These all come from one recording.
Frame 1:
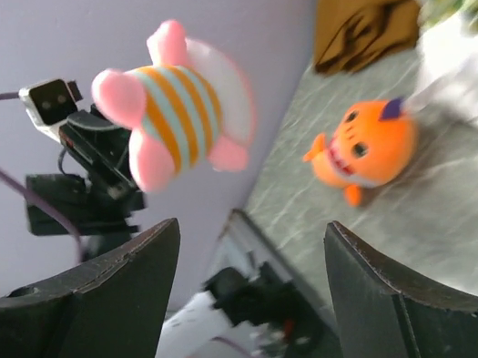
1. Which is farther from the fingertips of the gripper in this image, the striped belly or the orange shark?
orange shark
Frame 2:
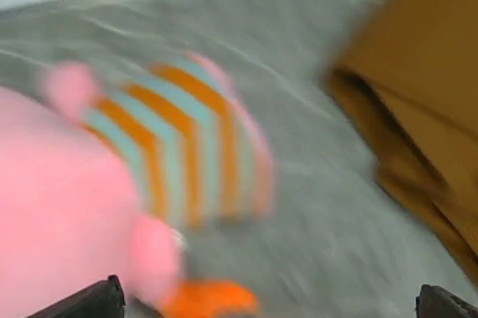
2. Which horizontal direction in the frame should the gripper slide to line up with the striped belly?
left
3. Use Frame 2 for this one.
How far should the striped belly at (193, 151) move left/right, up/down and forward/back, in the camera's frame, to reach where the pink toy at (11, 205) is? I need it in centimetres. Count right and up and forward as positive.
(-7.3, -2.9, -3.9)
